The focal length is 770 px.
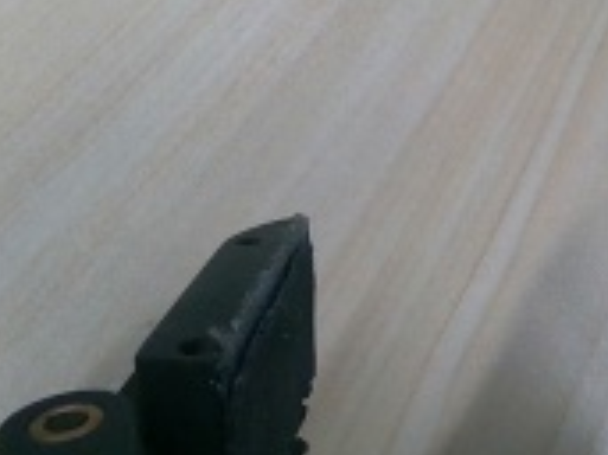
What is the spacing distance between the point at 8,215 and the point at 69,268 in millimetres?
13

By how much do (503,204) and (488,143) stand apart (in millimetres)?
12

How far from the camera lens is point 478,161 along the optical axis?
0.139 meters

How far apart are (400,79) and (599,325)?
5.8cm

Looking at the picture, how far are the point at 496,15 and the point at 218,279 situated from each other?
0.094 meters

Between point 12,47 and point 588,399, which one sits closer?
point 588,399

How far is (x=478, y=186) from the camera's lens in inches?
5.40

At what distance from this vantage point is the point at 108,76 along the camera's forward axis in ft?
0.470

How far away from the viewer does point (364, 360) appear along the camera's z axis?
0.409 ft

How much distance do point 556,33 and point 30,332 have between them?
11.0cm

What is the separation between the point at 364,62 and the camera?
146 millimetres

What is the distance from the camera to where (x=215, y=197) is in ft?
0.443

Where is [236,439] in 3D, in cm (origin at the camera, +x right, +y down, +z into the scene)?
(-0.6, 1.9, 7.3)

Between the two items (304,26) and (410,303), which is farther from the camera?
(304,26)

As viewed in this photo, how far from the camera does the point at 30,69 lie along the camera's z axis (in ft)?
0.470

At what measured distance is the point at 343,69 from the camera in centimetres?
14.5

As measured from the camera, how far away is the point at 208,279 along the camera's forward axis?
87 mm

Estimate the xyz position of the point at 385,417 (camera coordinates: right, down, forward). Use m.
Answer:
(0.013, 0.030, 0.121)

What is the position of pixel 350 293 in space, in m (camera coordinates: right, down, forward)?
(0.008, 0.011, 0.129)

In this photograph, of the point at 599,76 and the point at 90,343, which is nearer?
the point at 90,343

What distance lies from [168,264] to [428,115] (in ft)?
0.174
